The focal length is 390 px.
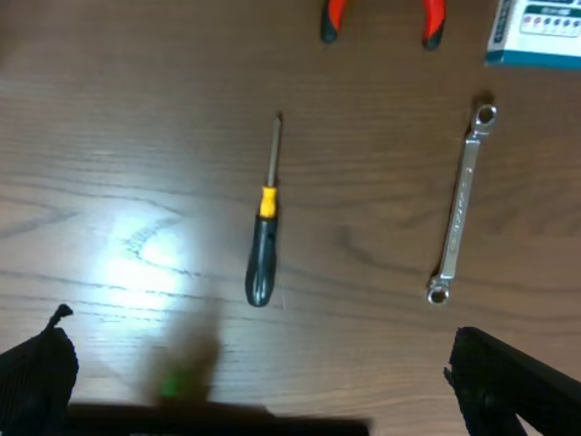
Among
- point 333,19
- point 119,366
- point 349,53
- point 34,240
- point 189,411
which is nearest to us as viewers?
point 333,19

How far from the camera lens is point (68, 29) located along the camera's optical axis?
25.3cm

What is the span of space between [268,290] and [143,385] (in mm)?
159

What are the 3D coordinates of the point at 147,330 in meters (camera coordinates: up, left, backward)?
(-0.098, 0.126, -0.334)

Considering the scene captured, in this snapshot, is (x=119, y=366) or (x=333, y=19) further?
(x=119, y=366)

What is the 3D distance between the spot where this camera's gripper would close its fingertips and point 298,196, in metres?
0.220

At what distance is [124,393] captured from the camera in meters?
0.354

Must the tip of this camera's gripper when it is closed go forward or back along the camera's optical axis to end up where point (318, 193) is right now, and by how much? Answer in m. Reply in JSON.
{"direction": "forward", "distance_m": 0.214}

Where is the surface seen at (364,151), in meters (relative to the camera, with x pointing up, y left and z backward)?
(0.050, -0.055, -0.302)

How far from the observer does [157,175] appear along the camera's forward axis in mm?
291

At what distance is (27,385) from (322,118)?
25.2 centimetres

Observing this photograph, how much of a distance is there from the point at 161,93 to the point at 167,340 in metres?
0.209

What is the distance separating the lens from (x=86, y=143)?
10.96 inches

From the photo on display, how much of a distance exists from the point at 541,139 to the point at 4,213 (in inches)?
16.48

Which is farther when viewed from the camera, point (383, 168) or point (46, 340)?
point (383, 168)

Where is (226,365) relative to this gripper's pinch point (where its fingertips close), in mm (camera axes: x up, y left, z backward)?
(-100, 50, -259)

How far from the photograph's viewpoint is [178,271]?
31.9 cm

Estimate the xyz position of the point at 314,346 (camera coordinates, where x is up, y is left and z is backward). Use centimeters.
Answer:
(-11.6, -2.0, -35.6)

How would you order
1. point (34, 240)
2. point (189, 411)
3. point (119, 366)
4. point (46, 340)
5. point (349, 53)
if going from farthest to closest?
point (189, 411), point (119, 366), point (34, 240), point (349, 53), point (46, 340)

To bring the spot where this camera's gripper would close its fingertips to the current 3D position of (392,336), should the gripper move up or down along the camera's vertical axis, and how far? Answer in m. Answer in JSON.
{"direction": "down", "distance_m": 0.071}

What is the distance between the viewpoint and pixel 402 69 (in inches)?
11.20

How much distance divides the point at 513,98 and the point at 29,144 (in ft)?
1.175

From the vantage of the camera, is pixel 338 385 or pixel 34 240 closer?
pixel 34 240

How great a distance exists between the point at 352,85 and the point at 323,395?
278 millimetres

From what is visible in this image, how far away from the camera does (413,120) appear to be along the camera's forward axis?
297mm

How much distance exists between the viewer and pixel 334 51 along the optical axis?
0.276 meters

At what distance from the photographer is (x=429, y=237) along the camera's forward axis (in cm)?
33.0
